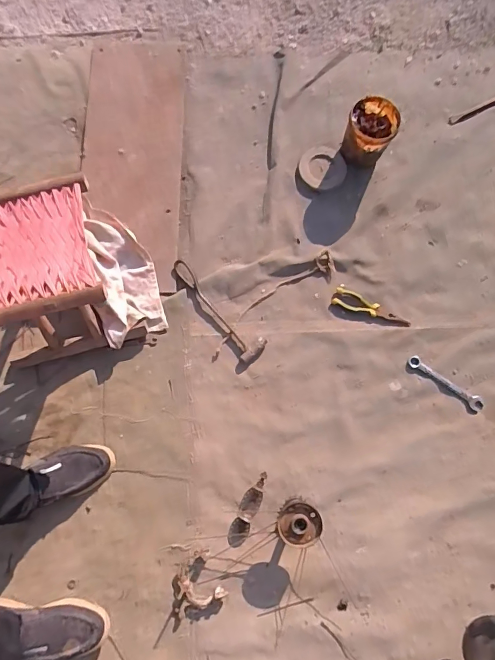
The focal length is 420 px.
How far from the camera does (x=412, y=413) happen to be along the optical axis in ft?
3.134

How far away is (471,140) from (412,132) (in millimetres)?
151

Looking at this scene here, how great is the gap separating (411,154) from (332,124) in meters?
0.215

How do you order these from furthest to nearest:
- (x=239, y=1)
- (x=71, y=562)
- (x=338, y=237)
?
(x=239, y=1) > (x=338, y=237) > (x=71, y=562)

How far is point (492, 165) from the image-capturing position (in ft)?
3.453

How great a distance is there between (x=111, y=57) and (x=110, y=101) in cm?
14.8

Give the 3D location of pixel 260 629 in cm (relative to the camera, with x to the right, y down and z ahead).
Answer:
(2.6, 60.8, 86.1)

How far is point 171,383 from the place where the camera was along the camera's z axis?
38.54 inches

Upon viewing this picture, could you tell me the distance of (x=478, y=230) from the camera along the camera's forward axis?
40.84 inches

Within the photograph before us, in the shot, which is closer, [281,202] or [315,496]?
[315,496]

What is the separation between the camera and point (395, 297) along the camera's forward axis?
1006 mm

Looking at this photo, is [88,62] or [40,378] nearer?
[40,378]

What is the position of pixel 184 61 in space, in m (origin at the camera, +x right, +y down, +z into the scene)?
(-0.165, -0.699, 1.102)

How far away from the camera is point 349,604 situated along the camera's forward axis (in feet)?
2.892

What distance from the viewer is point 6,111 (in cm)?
114.4

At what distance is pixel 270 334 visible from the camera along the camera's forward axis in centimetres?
100.0

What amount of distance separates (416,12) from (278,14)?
372 mm

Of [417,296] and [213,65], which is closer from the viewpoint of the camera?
[417,296]

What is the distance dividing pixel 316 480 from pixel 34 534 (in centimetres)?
62.8

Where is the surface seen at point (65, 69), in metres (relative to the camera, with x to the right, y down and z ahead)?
(-0.492, -0.702, 1.142)

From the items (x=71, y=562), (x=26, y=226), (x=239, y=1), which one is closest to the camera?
(x=26, y=226)

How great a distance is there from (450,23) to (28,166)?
1179mm

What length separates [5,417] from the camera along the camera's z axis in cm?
95.7
